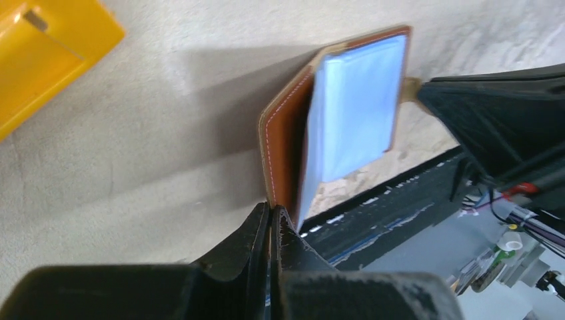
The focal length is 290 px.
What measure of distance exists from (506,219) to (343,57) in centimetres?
72.6

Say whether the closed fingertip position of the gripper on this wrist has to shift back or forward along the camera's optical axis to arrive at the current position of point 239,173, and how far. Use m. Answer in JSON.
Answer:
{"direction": "forward", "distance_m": 0.035}

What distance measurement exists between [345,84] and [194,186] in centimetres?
11.1

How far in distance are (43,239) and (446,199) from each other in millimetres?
424

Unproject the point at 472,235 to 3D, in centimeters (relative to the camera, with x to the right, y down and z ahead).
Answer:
(37.2, 14.5, 56.9)

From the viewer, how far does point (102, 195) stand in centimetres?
14.2

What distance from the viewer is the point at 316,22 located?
0.519 ft

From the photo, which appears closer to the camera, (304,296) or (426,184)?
(304,296)

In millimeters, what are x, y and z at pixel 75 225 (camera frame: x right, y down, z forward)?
(-106, 31, 142)

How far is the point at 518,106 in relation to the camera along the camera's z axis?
0.539 ft

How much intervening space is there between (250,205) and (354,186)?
4.24 inches

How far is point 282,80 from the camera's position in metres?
0.165

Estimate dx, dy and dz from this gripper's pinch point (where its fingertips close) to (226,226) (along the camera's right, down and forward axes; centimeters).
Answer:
(-3.4, 2.0, 5.2)

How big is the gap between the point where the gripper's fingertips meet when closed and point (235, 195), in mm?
50

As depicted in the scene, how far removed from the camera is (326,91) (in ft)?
0.573

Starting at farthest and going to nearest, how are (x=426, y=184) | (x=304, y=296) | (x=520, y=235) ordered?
(x=520, y=235), (x=426, y=184), (x=304, y=296)

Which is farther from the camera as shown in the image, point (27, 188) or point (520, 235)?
point (520, 235)

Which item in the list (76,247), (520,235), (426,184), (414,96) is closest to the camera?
(76,247)

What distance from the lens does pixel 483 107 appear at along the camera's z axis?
0.179m

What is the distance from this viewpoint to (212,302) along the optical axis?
4.1 cm

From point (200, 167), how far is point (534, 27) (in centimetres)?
36.9

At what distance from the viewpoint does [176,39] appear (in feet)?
0.411

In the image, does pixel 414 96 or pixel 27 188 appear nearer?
pixel 27 188

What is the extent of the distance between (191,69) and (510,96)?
0.177 m

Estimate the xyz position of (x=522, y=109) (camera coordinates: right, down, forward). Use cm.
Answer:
(13.6, -3.0, 16.3)

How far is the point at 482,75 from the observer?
0.612 ft

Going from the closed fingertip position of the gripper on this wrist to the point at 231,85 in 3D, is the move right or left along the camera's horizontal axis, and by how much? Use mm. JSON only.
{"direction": "left", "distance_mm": 21}
